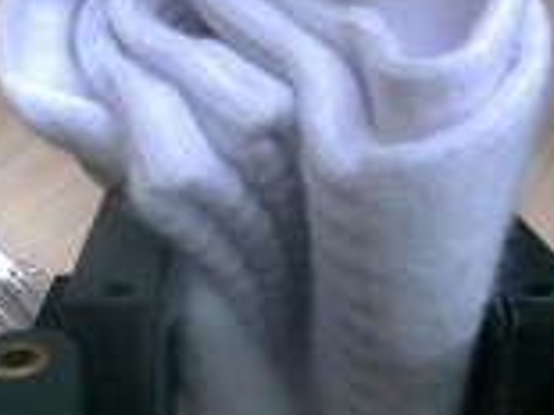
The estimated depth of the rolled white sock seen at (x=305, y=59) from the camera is 7.5cm.
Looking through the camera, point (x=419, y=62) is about 6.7cm away.
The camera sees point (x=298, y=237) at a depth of 8.4cm.
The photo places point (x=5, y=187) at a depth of 19.8cm.
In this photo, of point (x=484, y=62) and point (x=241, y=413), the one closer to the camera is point (x=484, y=62).
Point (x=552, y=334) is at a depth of 7.2cm.
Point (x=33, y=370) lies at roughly 6.6cm from the camera.
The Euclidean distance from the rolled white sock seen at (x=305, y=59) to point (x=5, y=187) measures 14.4cm.
